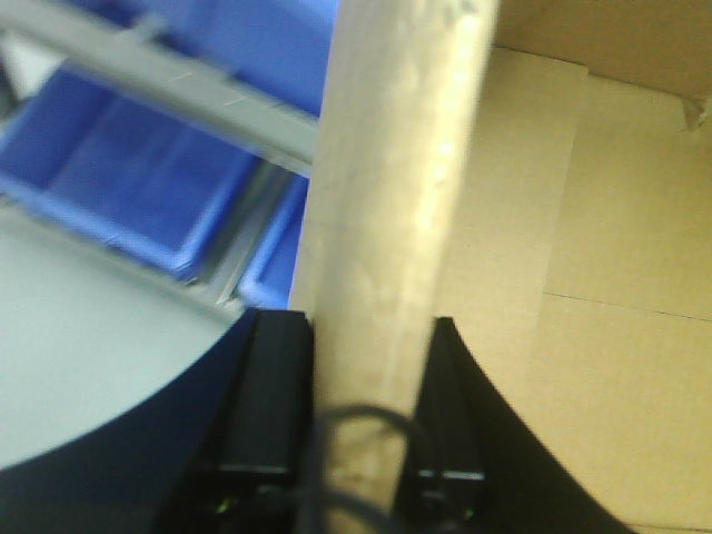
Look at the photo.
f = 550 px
1. Ranking the spot at pixel 270,461 and the spot at pixel 296,335 by distance from the camera, which comes out farther?
spot at pixel 296,335
2. Q: distance between the spot at pixel 566,283 and the spot at pixel 514,36? Answer in inches. A rough figure will do.
6
3. is the spot at pixel 86,369 nearer to camera compared to the spot at pixel 468,246
Return a boolean.
false
